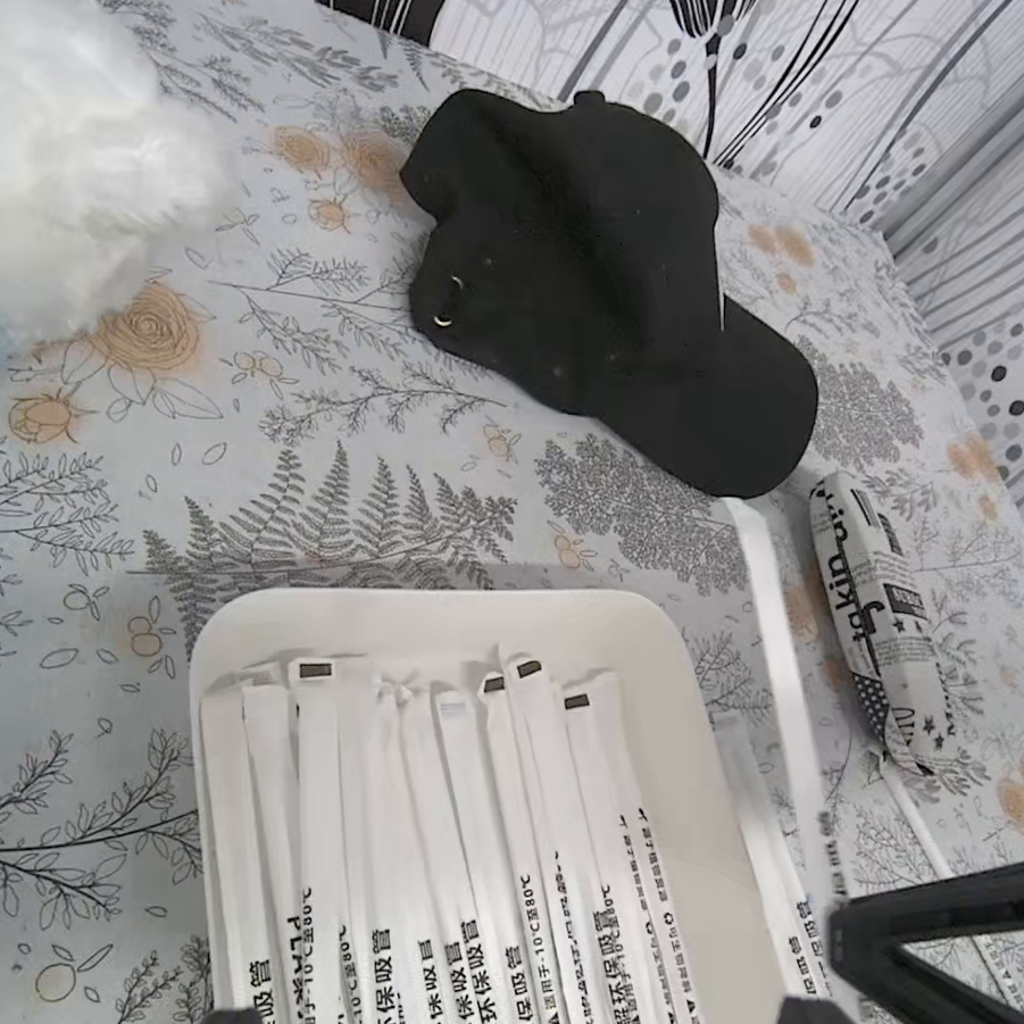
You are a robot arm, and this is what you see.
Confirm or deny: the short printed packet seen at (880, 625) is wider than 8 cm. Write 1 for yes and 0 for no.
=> 0
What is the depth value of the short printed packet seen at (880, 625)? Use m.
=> 0.393 m from the camera.
